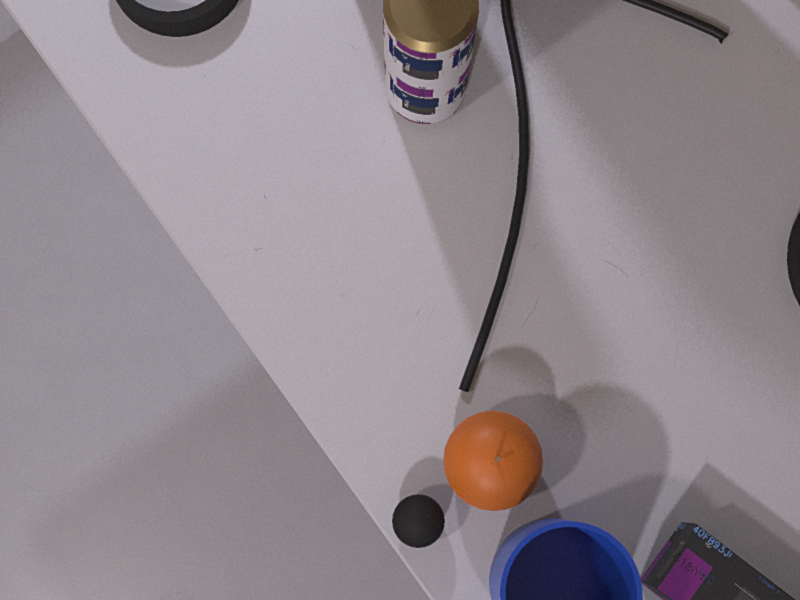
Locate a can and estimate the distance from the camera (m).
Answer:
[428, 56], 0.641 m

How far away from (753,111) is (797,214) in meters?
0.074

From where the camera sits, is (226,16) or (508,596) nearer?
(508,596)

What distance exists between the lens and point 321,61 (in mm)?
770

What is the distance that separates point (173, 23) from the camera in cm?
75.1

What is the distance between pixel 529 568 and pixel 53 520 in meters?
0.768

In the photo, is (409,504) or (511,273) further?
(511,273)

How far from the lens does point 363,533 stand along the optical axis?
4.307 ft

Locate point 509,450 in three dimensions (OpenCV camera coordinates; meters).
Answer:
(0.064, 0.087, 0.675)

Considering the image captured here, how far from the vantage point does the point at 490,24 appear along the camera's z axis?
775 mm

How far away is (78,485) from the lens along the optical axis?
52.01 inches

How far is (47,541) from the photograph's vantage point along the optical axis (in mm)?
1311

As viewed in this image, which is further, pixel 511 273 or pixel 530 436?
pixel 511 273

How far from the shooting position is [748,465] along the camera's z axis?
728 mm

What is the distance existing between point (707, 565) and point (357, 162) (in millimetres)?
331

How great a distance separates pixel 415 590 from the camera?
1.303 metres

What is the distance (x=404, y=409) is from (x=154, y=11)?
30.2cm

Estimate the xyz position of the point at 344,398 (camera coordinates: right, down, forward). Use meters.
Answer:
(-0.035, 0.062, 0.734)
